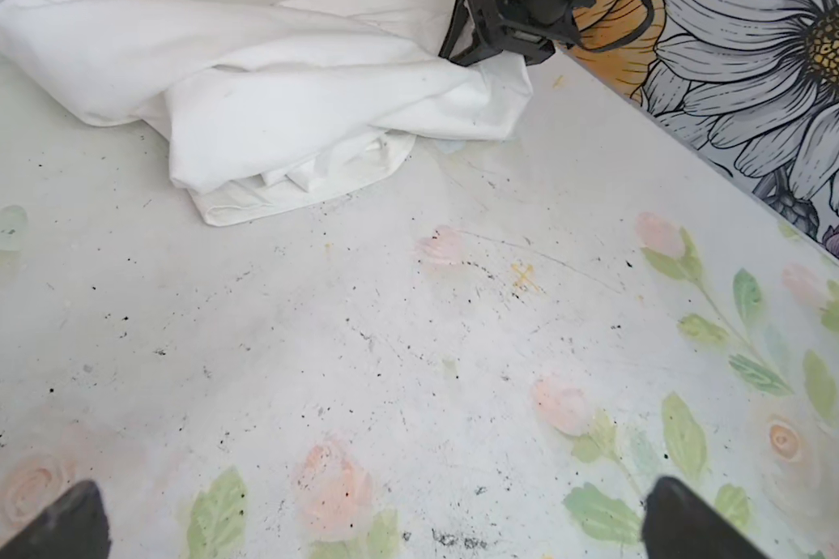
Input: left or right of the gripper, the white cloth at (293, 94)?
Output: left
Input: How much farther forward along the approach axis is the white cloth than the fingertips in metres? Leave out the unit.
Output: 0.312
